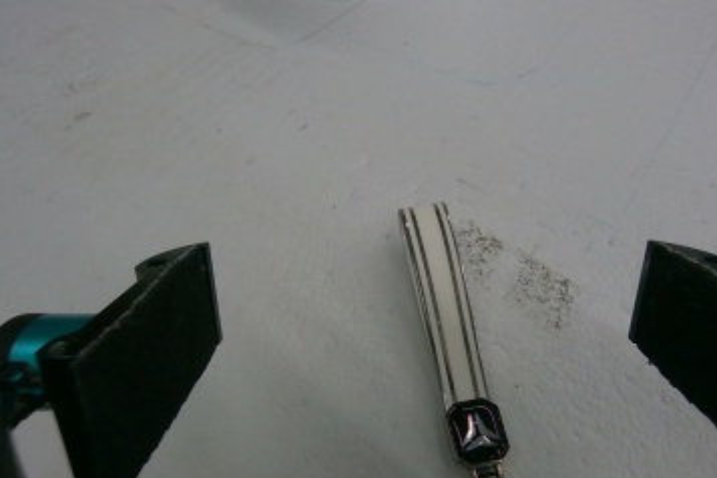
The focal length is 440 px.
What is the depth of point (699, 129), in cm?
20.0
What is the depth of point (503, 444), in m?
0.12
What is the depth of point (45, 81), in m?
0.26
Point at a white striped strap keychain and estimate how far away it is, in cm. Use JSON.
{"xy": [472, 418], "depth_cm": 12.6}
